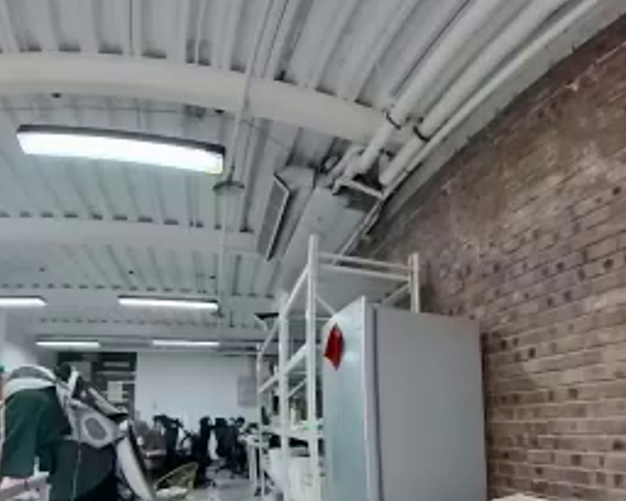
The spot at [301, 384] lies at roughly 2.64m from the camera.
In the comparison between the spot at [365, 365] and the spot at [526, 157], the closer to the camera is the spot at [365, 365].
The distance from the camera to the spot at [568, 433] comes out to 0.91m.
From the camera's viewpoint, the farther of the spot at [529, 79] and the spot at [177, 289] is the spot at [177, 289].
From the lens, the spot at [468, 103] is about 1.71m away.
Straight-line distance, the spot at [468, 103] to the spot at [177, 289]: 4.55m.
The spot at [526, 157] and the spot at [301, 384] are 2.07m apart.
